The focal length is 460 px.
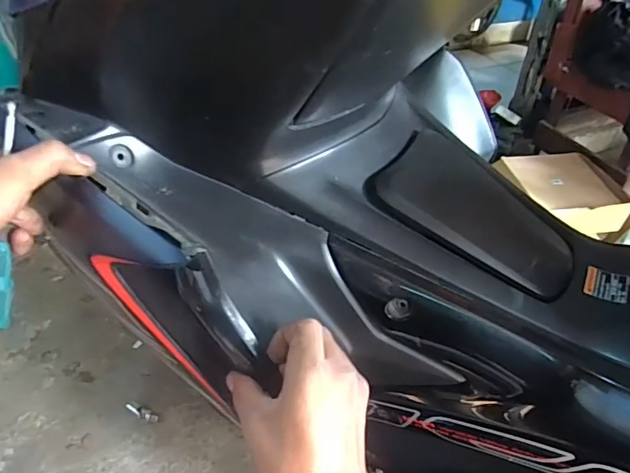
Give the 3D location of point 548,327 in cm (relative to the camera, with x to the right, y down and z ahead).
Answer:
(20.8, 8.1, 38.6)

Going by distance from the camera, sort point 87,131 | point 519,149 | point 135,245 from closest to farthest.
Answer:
1. point 135,245
2. point 87,131
3. point 519,149

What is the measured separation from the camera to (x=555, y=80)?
4.419ft

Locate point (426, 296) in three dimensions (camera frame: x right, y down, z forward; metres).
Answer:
(0.100, 0.054, 0.396)

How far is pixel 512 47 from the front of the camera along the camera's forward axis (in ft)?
6.992

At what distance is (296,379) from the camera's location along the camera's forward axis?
0.902ft

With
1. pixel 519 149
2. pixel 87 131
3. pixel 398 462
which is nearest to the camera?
pixel 87 131

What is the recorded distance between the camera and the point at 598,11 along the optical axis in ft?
3.829

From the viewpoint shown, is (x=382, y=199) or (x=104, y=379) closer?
(x=382, y=199)

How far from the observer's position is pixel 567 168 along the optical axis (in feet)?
3.857

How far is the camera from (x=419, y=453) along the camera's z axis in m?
0.600

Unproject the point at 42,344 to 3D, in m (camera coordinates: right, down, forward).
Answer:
(-0.613, 0.251, 1.069)

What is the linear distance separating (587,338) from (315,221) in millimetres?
258

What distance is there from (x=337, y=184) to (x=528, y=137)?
4.080ft

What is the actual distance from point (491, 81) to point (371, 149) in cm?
171.1

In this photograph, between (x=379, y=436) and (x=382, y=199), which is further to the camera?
(x=379, y=436)

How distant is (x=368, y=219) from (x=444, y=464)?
0.387 metres

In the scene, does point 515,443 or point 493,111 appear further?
point 493,111

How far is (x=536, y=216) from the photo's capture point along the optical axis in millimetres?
473

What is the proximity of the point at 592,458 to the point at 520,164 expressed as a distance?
103.5 cm

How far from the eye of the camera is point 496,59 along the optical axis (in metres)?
2.062

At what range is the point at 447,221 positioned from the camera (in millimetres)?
424

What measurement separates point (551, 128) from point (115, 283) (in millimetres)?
1417
